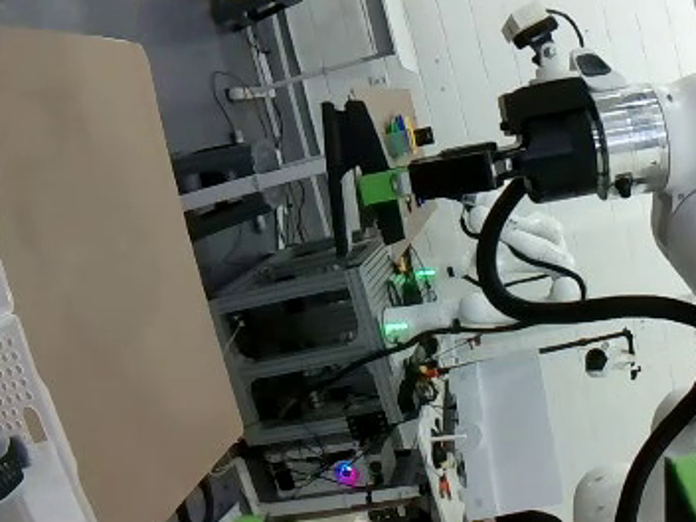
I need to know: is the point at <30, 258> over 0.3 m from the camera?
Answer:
Yes.
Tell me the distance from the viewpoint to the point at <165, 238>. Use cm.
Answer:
96.9
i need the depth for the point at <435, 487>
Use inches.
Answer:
93.7
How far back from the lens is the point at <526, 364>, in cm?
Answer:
259.5
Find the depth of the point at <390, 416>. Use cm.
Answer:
243.3
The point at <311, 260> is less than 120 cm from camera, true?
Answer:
No.
